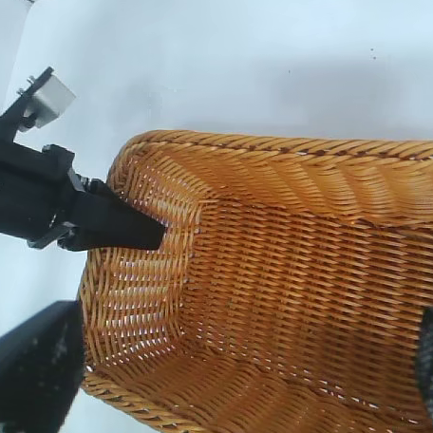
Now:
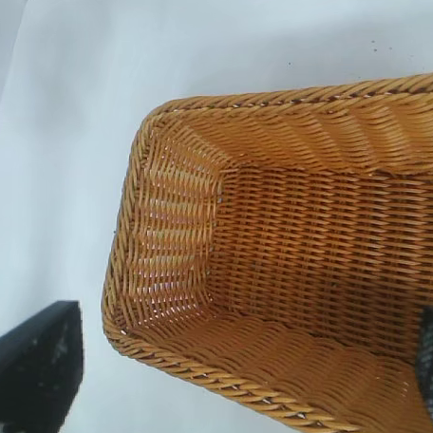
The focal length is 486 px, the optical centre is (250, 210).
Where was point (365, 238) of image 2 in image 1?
[343, 287]
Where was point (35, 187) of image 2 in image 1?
hidden
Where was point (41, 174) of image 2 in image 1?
hidden
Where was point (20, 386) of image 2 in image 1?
on the gripper
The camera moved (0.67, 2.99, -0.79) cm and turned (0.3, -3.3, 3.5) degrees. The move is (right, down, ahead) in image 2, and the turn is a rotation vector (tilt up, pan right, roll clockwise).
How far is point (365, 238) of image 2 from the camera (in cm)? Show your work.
Same point in image 1: (343, 287)
Lens distortion: small
Without the rotation = (343, 287) rotated by (-0.3, 3.3, -3.5) degrees = (377, 284)
Disparity in y = 284 − 238 = 46 px
Pixels from centre = 284 − 210 = 74 px
Depth = (focal length × move down − pixels from centre × move ahead) ÷ disparity = (486 × 2.99 − 74 × (-0.79)) ÷ 46 = (1453.14 − (-58.46)) ÷ 46 = 1511.6 ÷ 46 = 32.9 cm
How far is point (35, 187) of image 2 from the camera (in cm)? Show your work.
Same point in image 1: hidden, so can't triangulate
Depth ≈ 60.8 cm
